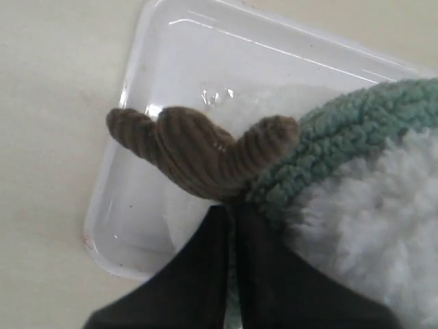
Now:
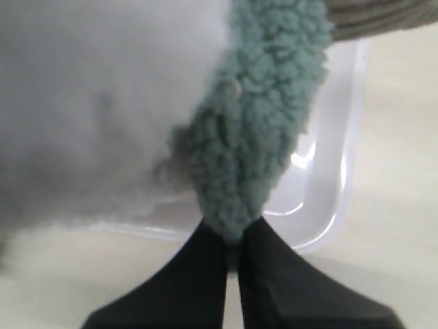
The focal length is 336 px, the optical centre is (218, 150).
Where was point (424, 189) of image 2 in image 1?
out of view
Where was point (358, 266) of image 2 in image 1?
out of view
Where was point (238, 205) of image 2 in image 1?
moved
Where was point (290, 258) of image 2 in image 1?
on the gripper
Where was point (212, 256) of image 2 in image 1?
on the gripper
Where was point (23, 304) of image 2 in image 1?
out of view
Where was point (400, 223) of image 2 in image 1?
out of view
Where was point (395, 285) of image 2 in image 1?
out of view
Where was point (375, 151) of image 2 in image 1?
out of view
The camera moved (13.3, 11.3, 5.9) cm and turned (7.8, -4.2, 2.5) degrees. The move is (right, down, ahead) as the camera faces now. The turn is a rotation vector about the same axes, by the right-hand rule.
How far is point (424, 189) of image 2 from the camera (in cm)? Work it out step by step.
Same point in image 1: out of view, so can't triangulate
Depth ≈ 18.8 cm
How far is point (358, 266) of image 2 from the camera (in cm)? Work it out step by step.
Same point in image 1: out of view, so can't triangulate
Depth ≈ 18.3 cm
